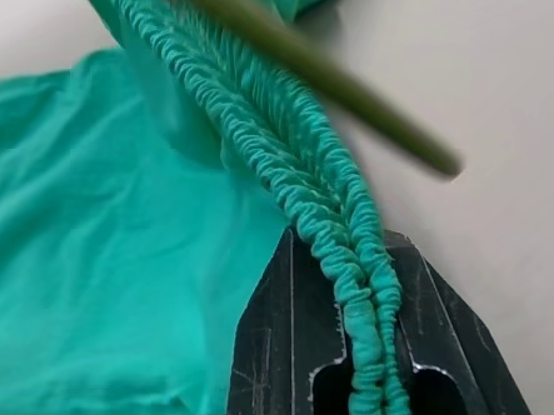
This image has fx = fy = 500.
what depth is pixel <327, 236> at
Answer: approx. 6.9cm
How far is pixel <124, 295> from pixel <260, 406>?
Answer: approx. 15.2cm
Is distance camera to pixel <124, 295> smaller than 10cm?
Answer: no
